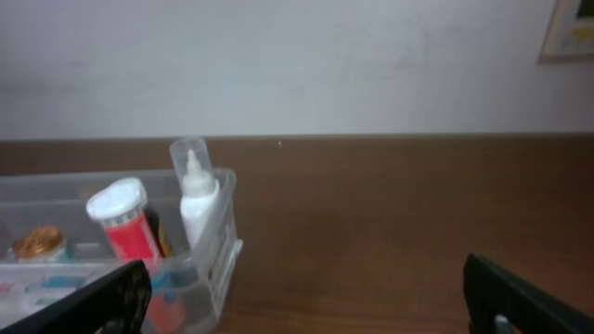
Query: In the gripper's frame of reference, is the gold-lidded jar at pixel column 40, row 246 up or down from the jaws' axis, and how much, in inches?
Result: It's 5.1 inches down in the gripper's frame.
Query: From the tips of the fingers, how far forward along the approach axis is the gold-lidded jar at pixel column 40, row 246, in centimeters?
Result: The gold-lidded jar at pixel column 40, row 246: 17.0 centimeters.
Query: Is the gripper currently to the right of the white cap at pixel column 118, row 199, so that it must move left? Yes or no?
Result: Yes.
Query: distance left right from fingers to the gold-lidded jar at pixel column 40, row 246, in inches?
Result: 10.3 inches to the left, more or less.
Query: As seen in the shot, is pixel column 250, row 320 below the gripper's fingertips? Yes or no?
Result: Yes.
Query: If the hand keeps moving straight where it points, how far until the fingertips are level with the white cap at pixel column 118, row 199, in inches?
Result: That'd be 6.1 inches.
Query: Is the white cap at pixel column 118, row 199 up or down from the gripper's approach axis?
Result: Shift down.
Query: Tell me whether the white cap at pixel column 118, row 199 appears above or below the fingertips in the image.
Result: The white cap at pixel column 118, row 199 appears above the fingertips in the image.
